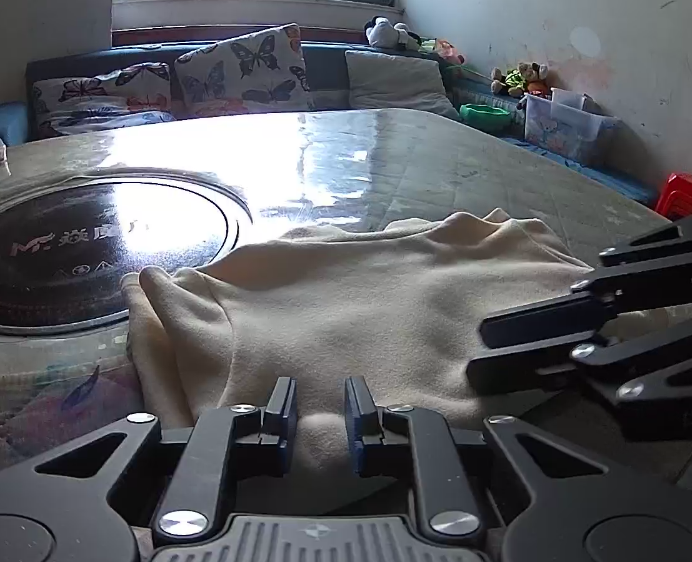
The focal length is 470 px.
Input: What's the depth to point column 644, row 407?
(1) 0.3 feet (2) 0.6 feet
Output: 1
Input: What's the depth to point column 32, row 51?
(1) 5.1 feet (2) 9.3 feet (3) 2.8 feet
Output: 1
Input: What's the depth to point column 18, row 49?
(1) 8.3 feet (2) 4.9 feet
Output: 2
Input: What's the depth to point column 1, row 54?
(1) 9.3 feet (2) 4.8 feet
Output: 2
